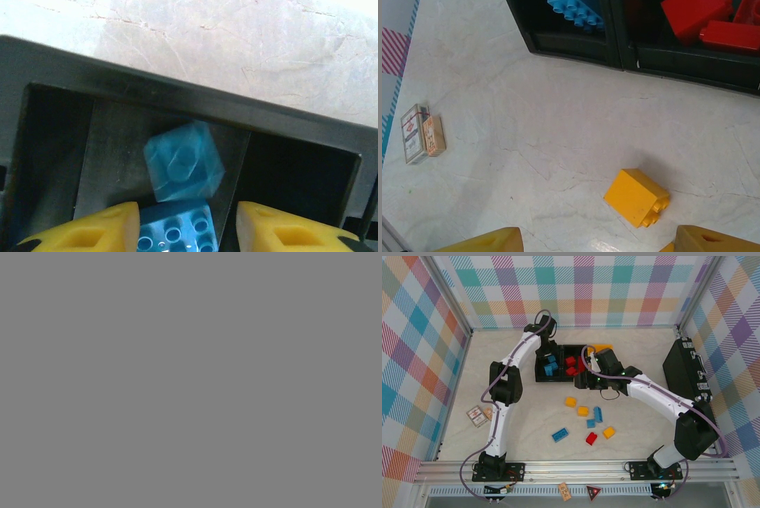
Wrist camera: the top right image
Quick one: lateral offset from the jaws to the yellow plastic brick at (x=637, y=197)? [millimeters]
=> My estimate is 33 mm to the right.
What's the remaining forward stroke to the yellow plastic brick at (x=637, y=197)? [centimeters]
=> The yellow plastic brick at (x=637, y=197) is 10.8 cm ahead.
